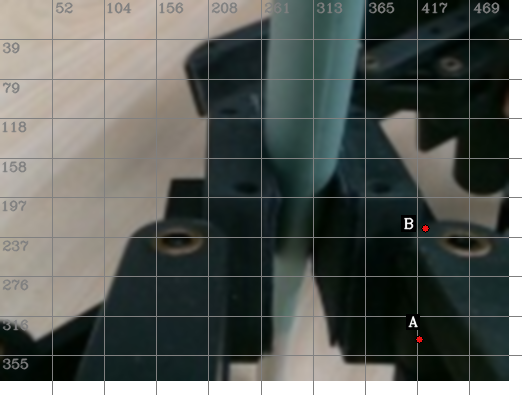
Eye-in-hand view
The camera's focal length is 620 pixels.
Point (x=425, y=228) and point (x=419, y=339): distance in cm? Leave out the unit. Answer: 1.4
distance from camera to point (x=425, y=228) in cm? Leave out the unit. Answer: 7.9
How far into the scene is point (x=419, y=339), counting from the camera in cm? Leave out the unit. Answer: 7.7
